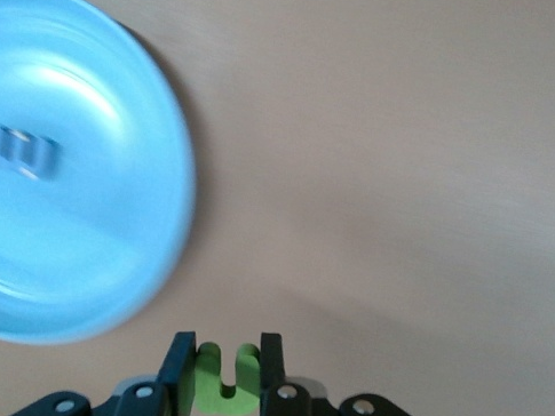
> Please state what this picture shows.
The picture shows a black gripper holding a green U-shaped piece near a blue plate that has a small blue object on it.
> At what distance from the camera does the green letter near [227, 404] appear?
15.2 centimeters
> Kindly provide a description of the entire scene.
A round, glossy blue plate, cut off by the left edge of the image, rests on a plain beige-grey surface and contains a small, darker blue piece with a wavy outline. At the bottom, the black jaws of a gripper hold a green U-shaped piece. The remainder of the surface, to the right, is empty.
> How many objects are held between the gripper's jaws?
There is one object held between the jaws.
> Let me know the depth of point [322, 81].
24.2 centimeters
